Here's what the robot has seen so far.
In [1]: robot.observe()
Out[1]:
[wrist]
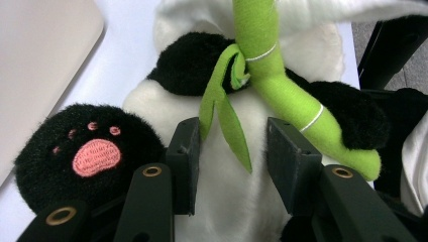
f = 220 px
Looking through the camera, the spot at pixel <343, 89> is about 0.10 metres away.
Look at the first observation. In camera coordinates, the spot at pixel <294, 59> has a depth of 0.13 metres.
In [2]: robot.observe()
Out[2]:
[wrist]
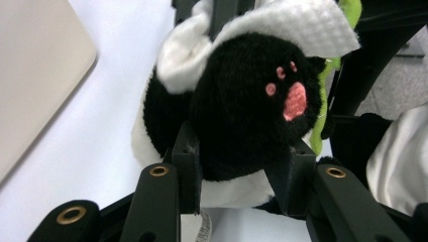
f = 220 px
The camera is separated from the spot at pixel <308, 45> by 0.08 metres.
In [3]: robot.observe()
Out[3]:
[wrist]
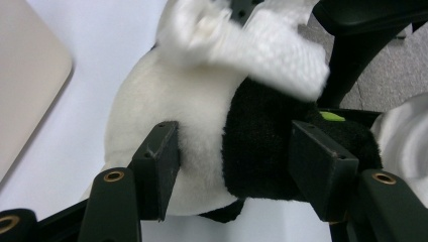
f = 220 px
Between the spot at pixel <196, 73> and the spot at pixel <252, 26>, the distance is 0.04 metres.
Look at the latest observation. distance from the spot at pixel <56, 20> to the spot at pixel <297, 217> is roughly 0.39 metres
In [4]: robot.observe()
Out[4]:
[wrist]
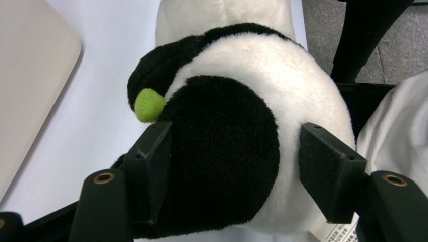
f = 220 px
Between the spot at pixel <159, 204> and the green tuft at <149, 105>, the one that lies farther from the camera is the green tuft at <149, 105>.
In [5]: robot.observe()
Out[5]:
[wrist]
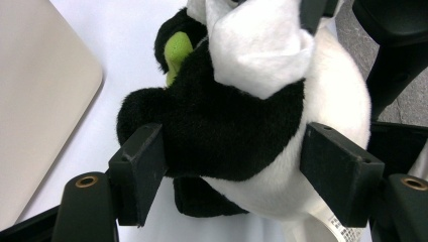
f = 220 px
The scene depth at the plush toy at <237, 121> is 0.10 metres.
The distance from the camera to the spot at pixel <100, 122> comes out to 0.25 metres.
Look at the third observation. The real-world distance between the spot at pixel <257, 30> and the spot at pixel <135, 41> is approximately 0.24 metres.
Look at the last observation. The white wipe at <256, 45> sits 0.07 metres from the camera.
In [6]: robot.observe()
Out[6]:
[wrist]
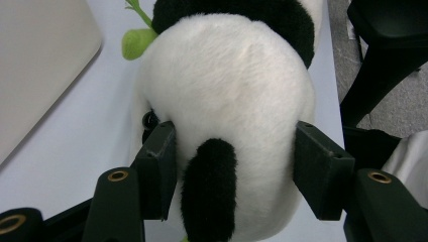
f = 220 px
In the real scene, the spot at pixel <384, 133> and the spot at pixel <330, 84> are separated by 0.18 metres, point to point.
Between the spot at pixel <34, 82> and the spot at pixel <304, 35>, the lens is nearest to the spot at pixel <304, 35>.
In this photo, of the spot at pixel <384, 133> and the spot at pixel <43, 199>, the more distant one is the spot at pixel <384, 133>.
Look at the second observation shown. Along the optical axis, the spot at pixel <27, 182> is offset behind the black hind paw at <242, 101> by 0.15 metres.
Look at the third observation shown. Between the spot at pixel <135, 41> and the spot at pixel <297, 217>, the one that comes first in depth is the spot at pixel <297, 217>.
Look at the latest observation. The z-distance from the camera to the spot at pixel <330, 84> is 0.25 metres.
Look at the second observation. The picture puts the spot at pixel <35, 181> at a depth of 0.22 metres.
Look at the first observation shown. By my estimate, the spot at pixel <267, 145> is 0.10 metres from the camera.
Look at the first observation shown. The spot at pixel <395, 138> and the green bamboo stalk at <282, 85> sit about 0.28 metres from each other.
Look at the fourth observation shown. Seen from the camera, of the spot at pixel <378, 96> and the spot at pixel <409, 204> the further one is the spot at pixel <378, 96>.
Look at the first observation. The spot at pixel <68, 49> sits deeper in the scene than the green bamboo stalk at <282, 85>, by 0.13 metres.
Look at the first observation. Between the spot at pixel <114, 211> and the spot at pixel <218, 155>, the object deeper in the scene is the spot at pixel <218, 155>.
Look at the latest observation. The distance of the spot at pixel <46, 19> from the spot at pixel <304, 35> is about 0.20 metres.
